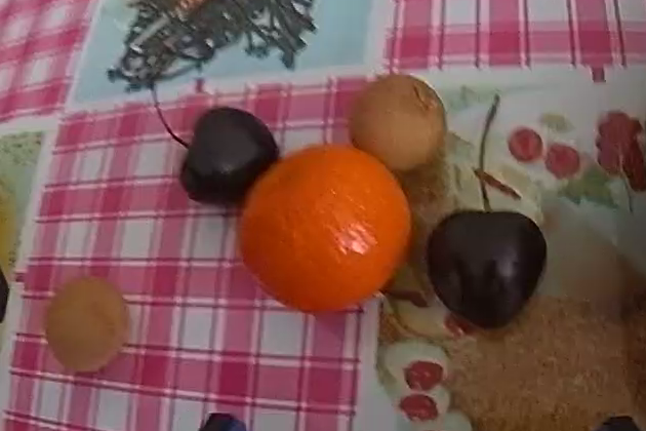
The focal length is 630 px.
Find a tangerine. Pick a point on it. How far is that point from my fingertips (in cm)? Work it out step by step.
Where the fingertips would meet: at (418, 430), depth: about 12.9 cm
Tangerine: at (325, 225), depth: about 13.5 cm
Forward = object depth - fingertip depth = 13.5 - 12.9 = 0.6 cm
Right of the fingertips: about -2.0 cm
Down from the fingertips: about -4.3 cm
Straight-line distance = sqrt(forward^2 + right^2 + down^2) = sqrt(0.6^2 + (-2.0)^2 + (-4.3)^2) = 4.8 cm
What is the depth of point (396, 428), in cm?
15.0
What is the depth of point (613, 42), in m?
0.168
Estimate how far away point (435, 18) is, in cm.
18.2
